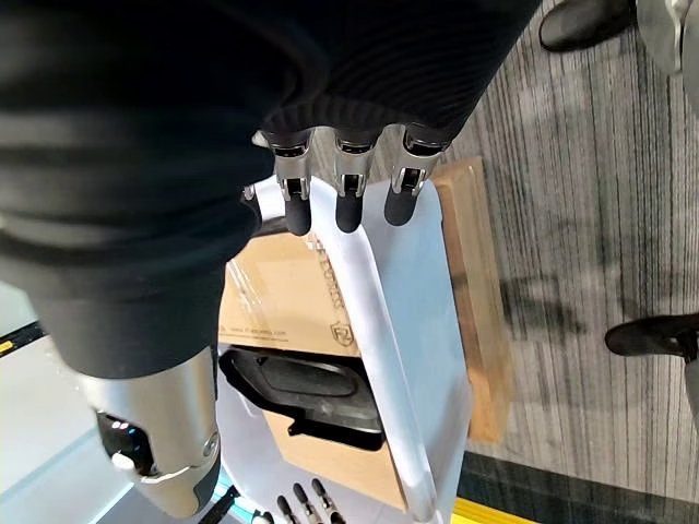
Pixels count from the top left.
What is the Euclidean distance between point x=629, y=421 and point x=464, y=228 in cm? Return JSON.
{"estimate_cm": 47.8}
What depth does the camera see point x=170, y=385 at in cm? Return JSON.
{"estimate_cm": 7.7}
Range to point x=629, y=421 in cm? Return JSON.
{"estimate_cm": 59.7}
From where the camera sits, does point x=147, y=457 lie nearer than point x=413, y=228? Return JSON.
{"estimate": true}
I'm trying to figure out if point x=501, y=47 or point x=464, y=228 is closer to the camera. Which? Return JSON.
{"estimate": "point x=501, y=47"}
Point x=655, y=144 is how far from the camera in cm? Return JSON.
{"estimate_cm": 45.0}
